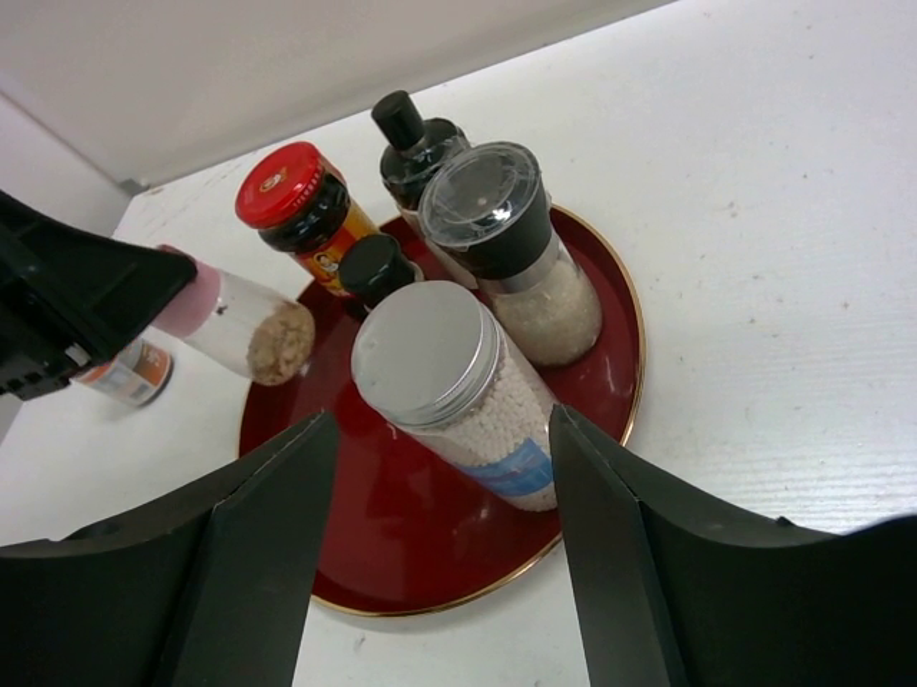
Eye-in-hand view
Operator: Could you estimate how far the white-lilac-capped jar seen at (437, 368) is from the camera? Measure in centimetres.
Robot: Approximately 20.3 cm.
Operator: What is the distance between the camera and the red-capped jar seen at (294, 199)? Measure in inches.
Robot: About 13.2 in from the camera.
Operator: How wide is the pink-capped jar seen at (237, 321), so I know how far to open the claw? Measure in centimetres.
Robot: It's about 5.3 cm across.
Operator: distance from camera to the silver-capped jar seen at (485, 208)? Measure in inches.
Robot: Looks like 10.1 in.
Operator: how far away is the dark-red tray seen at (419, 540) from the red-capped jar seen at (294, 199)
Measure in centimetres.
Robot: Approximately 21.7 cm.
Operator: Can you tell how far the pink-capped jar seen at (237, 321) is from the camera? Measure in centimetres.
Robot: It's about 33.2 cm away.
